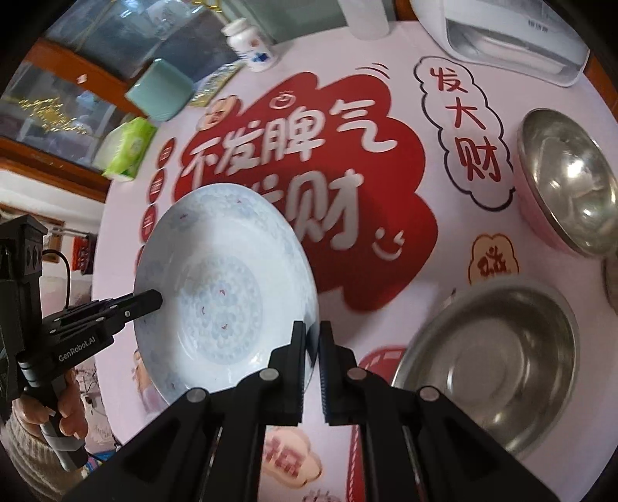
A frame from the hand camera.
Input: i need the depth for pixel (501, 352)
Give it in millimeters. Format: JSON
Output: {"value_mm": 135}
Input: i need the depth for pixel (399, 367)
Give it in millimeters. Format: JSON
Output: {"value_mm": 123}
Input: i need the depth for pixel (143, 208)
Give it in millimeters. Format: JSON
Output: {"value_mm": 330}
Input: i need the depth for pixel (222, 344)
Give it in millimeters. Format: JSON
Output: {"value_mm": 160}
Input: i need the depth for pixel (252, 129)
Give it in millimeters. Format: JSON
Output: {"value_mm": 257}
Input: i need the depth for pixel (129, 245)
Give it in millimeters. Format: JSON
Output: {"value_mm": 335}
